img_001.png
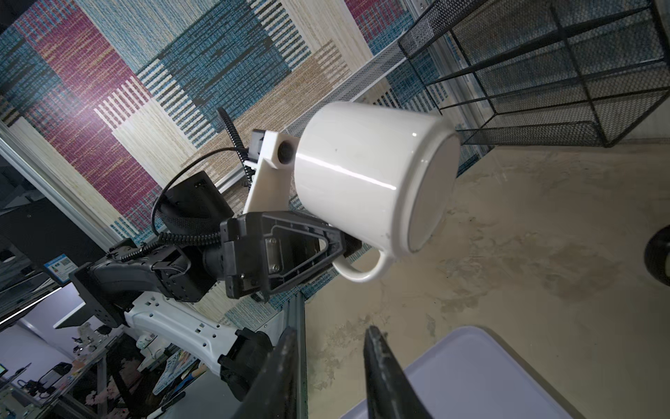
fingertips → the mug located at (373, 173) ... 8 cm
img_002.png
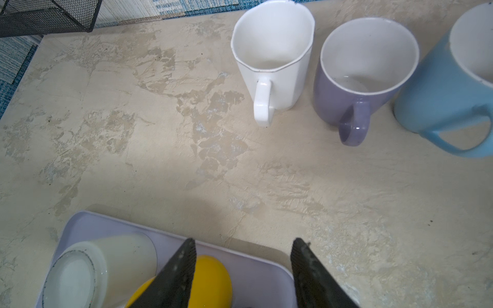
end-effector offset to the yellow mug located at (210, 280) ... left by 3 cm, down by 11 cm, forward by 5 cm
